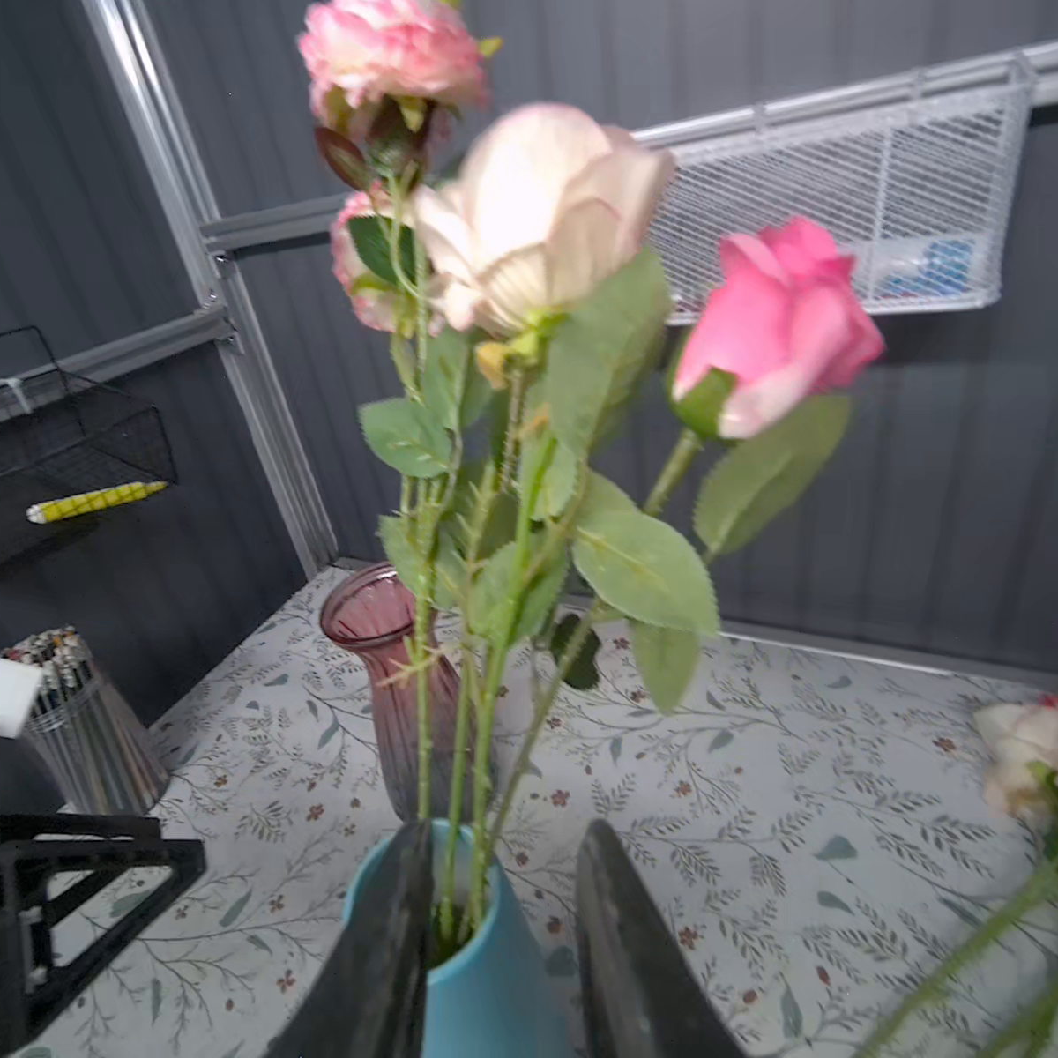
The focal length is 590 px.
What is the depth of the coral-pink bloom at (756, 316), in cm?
16.4
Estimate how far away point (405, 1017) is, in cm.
7.6
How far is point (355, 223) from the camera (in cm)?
26.9
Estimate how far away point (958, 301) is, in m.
0.358
